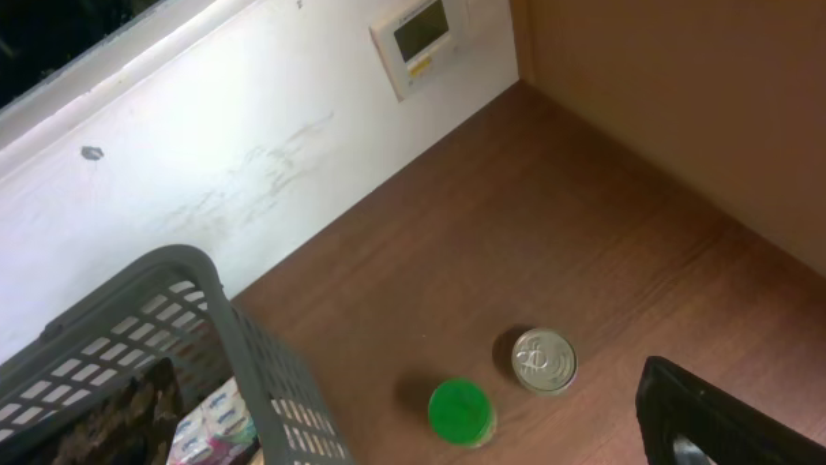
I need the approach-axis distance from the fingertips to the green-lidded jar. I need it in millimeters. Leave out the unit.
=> 269
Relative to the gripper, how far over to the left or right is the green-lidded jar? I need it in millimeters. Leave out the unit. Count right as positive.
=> +53
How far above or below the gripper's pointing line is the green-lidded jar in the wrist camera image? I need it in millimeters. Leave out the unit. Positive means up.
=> -318
